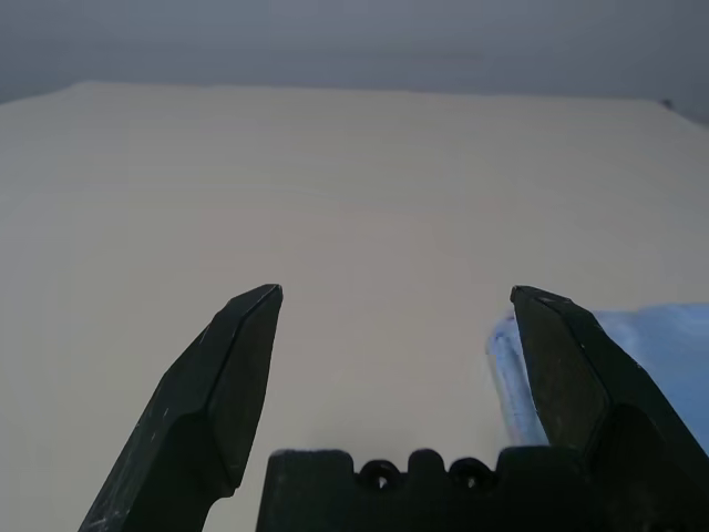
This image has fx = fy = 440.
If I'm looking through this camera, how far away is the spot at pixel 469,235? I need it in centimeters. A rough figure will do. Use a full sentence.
From the viewpoint of this photo, the spot at pixel 469,235 is 36 centimeters away.
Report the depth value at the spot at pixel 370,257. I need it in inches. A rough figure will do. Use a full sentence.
The distance between the lens and the spot at pixel 370,257 is 13 inches.
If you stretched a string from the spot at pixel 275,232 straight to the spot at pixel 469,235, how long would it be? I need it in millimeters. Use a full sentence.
The direct distance between the spot at pixel 275,232 and the spot at pixel 469,235 works out to 162 millimeters.
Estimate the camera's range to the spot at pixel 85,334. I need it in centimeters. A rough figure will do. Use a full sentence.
From the viewpoint of this photo, the spot at pixel 85,334 is 24 centimeters away.
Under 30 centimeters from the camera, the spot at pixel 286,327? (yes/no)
yes
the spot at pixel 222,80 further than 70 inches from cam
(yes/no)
no
